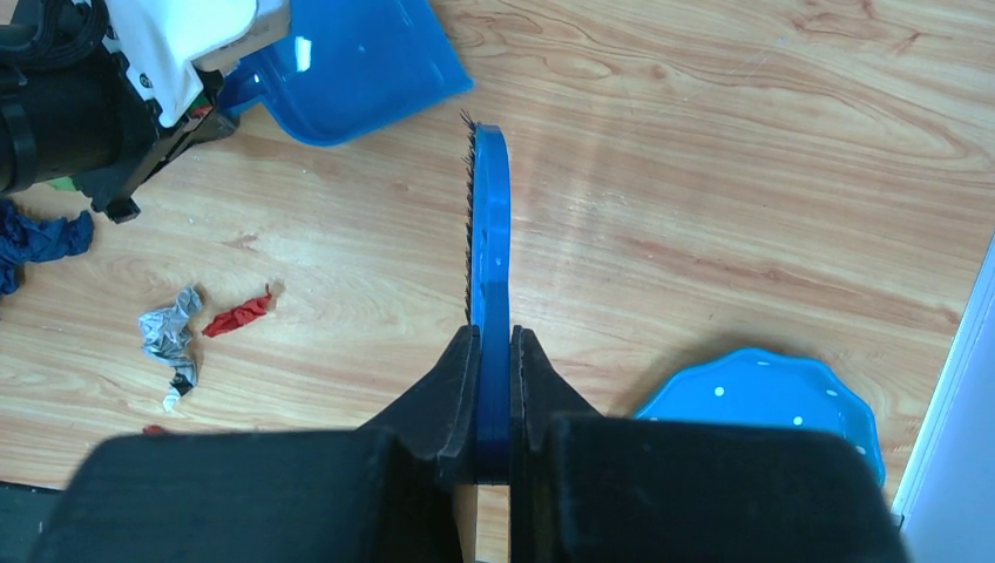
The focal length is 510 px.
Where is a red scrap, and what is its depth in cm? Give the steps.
Pixel: (232, 319)
Edge pixels: (206, 335), (273, 295)
Size in pixels = sqrt((273 - 206)^2 + (335 - 295)^2) = 78 px
Physical size ≈ 4.9 cm
Depth = focal length * physical size / size in pixels = 510 * 4.9 / 78 = 32.0 cm
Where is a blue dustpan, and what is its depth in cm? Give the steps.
Pixel: (758, 387)
Edge pixels: (675, 374), (875, 429)
Size in pixels = sqrt((875 - 675)^2 + (429 - 374)^2) = 207 px
Physical size ≈ 15.0 cm
Depth = focal length * physical size / size in pixels = 510 * 15.0 / 207 = 37.0 cm
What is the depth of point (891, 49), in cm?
32.7
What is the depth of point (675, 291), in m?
0.349
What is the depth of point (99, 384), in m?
0.344
